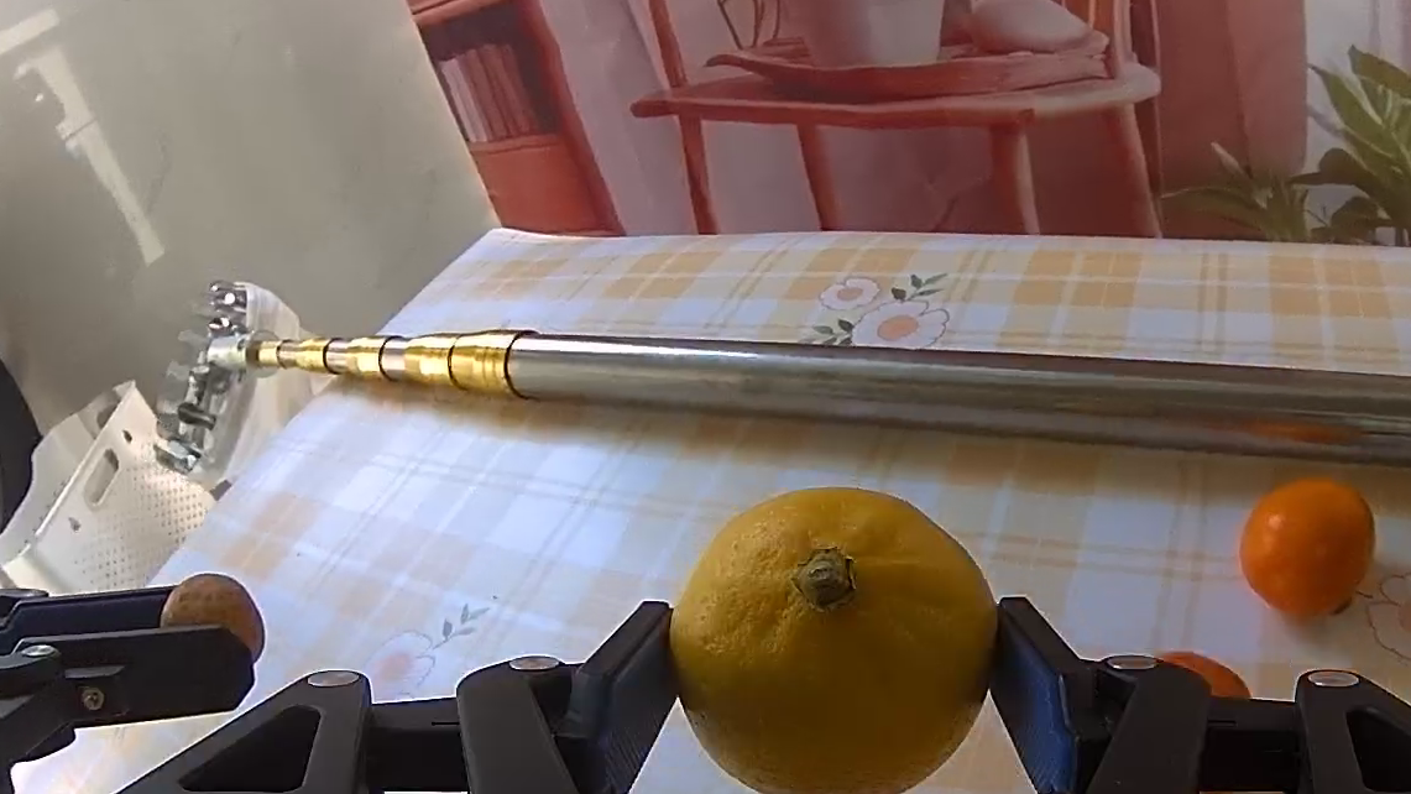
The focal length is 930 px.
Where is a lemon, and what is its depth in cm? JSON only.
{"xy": [831, 625], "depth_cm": 11.8}
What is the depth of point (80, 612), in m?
0.173
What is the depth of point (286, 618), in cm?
32.2
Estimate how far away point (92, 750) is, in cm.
28.1
